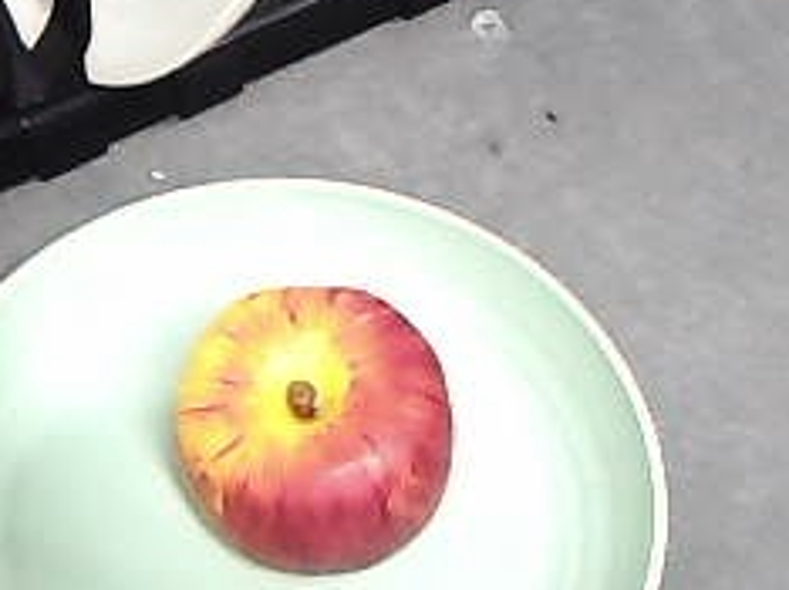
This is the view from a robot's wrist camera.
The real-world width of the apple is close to 68 mm.
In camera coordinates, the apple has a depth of 370 mm.
